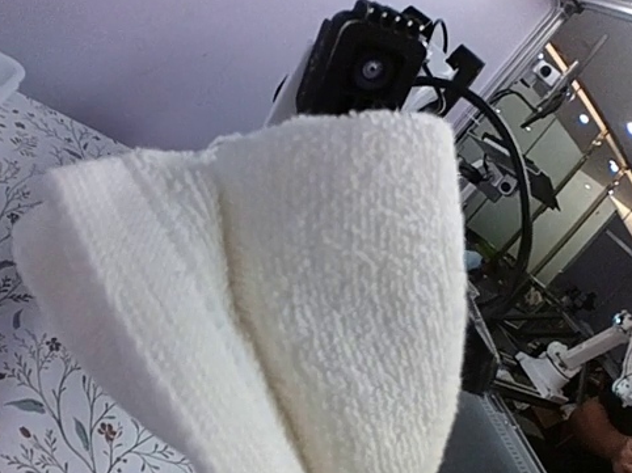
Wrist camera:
At what distance from the camera does the spot at column 58, row 96 appear? Tell me briefly. Approximately 65.2 cm.
Compute the depth of the spot at column 585, row 173 in camera coordinates. Answer in a sentence. That's 405.1 cm.
Estimate how far from the lens the cream towel at column 312, row 333 is. Answer in a sentence. It's about 6.0 cm away.
Depth-wise, the spot at column 540, row 46 or the spot at column 631, row 190: which comes first? Answer in a sentence. The closer one is the spot at column 540, row 46.
Quick sanity check: the spot at column 283, row 46 more than 40 cm out from the camera? yes
What's the camera depth reading for the spot at column 479, row 178? Tell me briefly. About 95.2 cm.
